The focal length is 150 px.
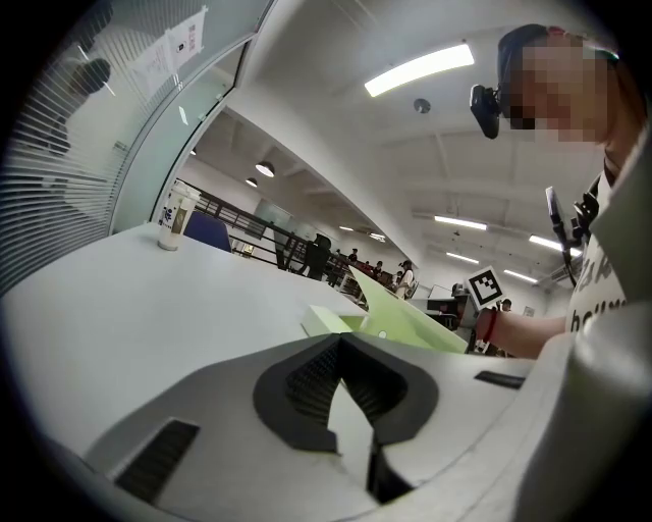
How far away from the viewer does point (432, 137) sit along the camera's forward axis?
1978 millimetres

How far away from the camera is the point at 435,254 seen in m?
5.813

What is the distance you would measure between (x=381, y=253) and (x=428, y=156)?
3.791 m

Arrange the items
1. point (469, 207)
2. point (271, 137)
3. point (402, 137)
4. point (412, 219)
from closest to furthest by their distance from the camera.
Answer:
point (271, 137), point (402, 137), point (469, 207), point (412, 219)

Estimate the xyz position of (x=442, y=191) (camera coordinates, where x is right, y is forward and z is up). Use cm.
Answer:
(274.1, 313.8, 166.5)

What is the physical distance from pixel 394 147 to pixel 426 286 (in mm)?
5256

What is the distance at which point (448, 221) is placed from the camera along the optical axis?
298.8 centimetres

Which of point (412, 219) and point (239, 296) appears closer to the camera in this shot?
point (239, 296)

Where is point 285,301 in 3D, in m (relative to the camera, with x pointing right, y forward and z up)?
(-0.148, 0.476, -0.139)

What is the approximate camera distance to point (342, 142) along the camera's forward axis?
2445mm

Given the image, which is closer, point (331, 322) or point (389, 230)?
point (331, 322)

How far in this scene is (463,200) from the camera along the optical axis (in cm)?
299.4

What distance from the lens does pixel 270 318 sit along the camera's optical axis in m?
0.339

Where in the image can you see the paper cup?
[174,220]

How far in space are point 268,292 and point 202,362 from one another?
1.129 feet

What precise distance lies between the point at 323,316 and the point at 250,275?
340 mm

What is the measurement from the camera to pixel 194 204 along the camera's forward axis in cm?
34.9

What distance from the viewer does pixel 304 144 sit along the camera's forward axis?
2044 millimetres
